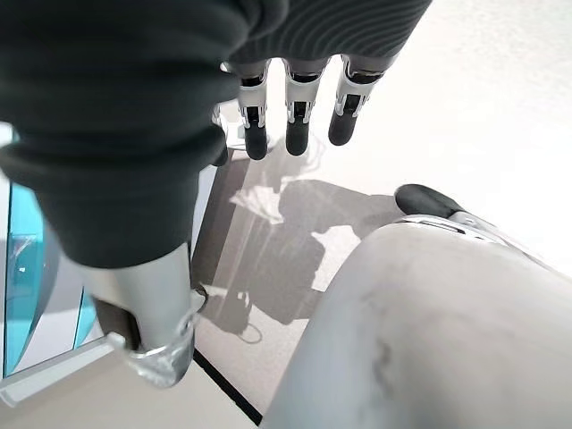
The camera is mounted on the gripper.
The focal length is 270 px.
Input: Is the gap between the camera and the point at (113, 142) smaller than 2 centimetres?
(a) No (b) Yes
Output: (a) No
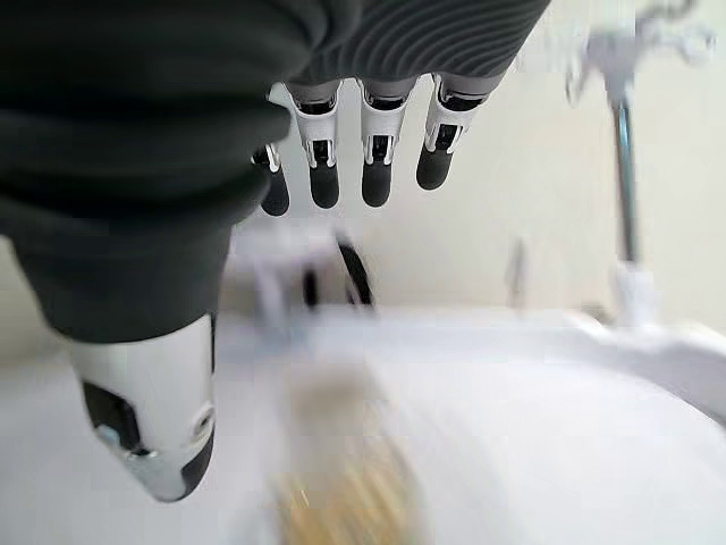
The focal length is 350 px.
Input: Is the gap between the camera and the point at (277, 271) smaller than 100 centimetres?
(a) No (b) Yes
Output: (b) Yes
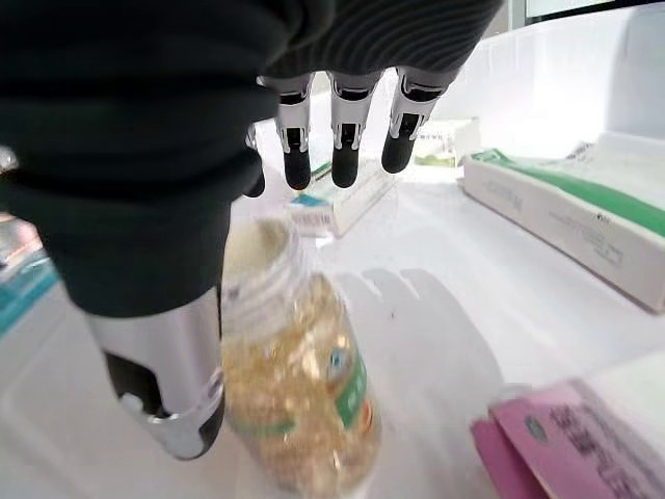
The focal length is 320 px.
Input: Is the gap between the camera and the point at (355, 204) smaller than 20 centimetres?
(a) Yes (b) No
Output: (b) No
